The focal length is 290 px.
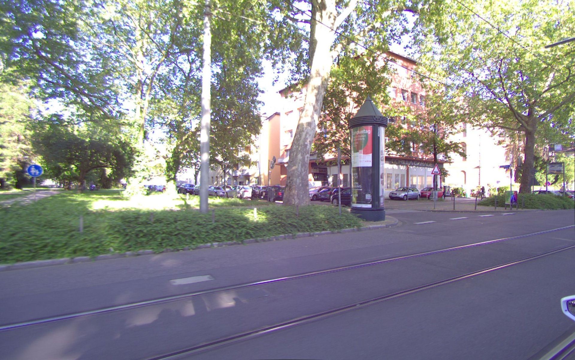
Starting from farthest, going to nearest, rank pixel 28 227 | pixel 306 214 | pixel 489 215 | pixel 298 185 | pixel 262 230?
pixel 489 215 → pixel 298 185 → pixel 306 214 → pixel 262 230 → pixel 28 227

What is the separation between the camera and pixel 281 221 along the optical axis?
958 cm

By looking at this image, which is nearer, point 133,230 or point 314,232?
point 133,230

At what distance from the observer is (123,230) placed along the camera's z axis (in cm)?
725

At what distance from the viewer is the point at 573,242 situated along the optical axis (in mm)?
8149

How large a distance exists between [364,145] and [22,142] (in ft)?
145

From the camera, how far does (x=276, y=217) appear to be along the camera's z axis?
9.57m

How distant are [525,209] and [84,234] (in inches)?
919

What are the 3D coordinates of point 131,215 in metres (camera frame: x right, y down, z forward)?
(-4.12, 0.83, 7.70)

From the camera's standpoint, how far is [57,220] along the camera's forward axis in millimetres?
7362

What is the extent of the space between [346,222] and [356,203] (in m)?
2.21

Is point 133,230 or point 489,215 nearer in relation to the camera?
point 133,230

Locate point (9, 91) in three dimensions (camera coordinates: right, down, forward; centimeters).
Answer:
(-3449, -1075, 3624)

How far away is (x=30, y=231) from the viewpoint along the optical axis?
21.6 feet

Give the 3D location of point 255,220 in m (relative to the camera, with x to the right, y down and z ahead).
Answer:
(-1.07, 1.13, 9.13)

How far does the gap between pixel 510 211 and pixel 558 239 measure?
11.4 m

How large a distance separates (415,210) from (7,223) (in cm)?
1818

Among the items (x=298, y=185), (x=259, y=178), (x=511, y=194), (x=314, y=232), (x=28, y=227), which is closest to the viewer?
(x=28, y=227)

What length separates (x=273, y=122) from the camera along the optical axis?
177ft

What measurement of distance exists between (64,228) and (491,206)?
23198 mm

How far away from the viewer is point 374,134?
12.7 m

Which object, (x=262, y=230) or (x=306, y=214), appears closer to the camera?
(x=262, y=230)

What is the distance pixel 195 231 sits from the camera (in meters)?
8.02
